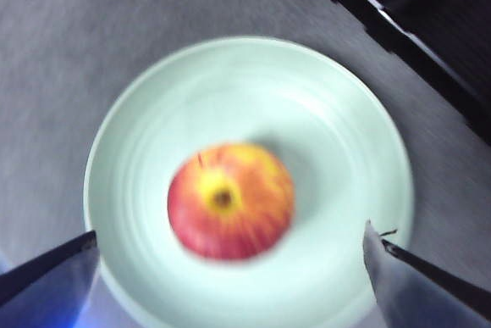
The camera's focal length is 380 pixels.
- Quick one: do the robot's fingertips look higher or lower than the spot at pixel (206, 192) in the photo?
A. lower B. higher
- A. lower
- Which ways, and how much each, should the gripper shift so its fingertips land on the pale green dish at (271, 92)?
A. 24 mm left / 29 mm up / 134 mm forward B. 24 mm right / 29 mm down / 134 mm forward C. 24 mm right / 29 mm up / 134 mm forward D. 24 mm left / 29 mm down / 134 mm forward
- C. 24 mm right / 29 mm up / 134 mm forward
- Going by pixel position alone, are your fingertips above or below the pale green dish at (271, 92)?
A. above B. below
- B. below
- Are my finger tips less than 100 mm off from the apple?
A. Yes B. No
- A. Yes
